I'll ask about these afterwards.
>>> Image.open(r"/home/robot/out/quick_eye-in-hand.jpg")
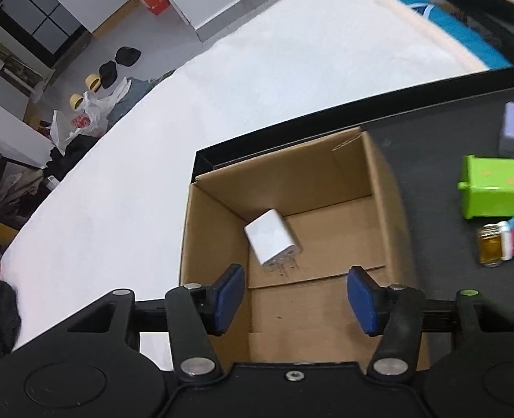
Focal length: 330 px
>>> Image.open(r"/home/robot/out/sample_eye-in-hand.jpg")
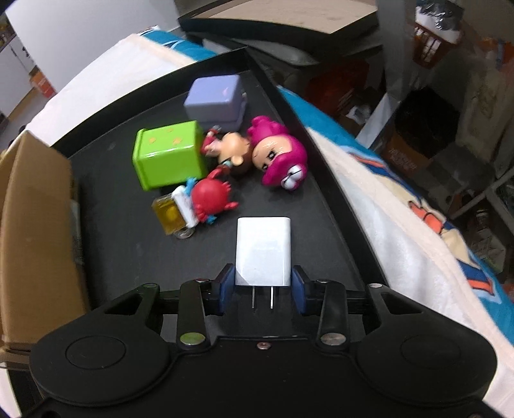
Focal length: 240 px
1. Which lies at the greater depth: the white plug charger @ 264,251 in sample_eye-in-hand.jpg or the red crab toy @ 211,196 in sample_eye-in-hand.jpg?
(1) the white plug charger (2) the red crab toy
2
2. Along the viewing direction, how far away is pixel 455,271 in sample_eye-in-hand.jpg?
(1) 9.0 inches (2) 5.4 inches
2
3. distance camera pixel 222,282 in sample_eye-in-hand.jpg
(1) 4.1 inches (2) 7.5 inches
1
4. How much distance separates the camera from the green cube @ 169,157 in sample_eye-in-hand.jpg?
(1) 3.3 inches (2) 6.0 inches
2
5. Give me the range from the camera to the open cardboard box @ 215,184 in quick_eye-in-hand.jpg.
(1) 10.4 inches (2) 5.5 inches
1
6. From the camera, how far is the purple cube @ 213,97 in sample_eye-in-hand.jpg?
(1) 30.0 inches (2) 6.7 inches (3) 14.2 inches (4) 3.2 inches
2
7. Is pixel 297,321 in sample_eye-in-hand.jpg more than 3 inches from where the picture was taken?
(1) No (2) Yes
2
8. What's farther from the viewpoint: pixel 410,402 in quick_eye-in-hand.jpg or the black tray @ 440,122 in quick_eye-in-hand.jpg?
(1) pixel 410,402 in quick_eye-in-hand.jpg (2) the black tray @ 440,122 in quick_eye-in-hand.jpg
2
